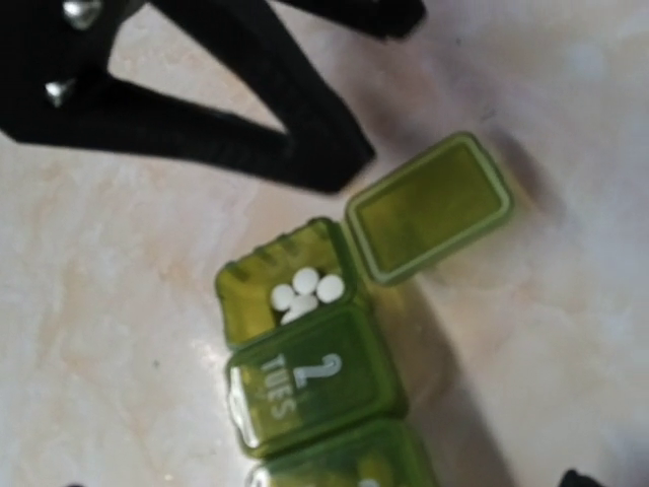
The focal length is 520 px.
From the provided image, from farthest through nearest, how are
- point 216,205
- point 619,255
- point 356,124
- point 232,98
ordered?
point 232,98
point 216,205
point 619,255
point 356,124

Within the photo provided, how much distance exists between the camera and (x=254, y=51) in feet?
0.284

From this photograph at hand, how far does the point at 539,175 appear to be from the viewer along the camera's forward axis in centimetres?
14.2

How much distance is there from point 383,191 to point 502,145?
0.147 feet

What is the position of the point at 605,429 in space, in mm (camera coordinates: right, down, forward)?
(67, 44, 108)

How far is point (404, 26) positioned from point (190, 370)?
5.32 inches

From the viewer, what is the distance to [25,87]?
9.1 cm

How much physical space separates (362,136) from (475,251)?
0.056 meters

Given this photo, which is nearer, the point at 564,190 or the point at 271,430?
the point at 271,430

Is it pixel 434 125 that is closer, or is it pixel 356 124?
pixel 356 124

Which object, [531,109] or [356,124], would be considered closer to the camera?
[356,124]

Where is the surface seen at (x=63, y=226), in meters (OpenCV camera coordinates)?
(-0.121, -0.008, 0.229)

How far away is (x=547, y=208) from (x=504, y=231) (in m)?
0.014

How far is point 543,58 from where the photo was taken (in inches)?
6.19

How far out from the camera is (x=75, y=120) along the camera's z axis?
99 mm

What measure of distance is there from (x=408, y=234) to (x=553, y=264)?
41 mm

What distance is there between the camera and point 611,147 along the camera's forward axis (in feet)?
0.444

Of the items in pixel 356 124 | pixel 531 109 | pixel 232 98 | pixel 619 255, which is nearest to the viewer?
pixel 356 124

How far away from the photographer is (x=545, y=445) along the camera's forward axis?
11.3cm

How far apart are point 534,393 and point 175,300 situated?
121mm

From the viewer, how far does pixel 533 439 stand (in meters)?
0.115

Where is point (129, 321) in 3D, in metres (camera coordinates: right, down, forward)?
(-0.071, 0.029, 0.185)

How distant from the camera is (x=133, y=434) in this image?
6.42 inches
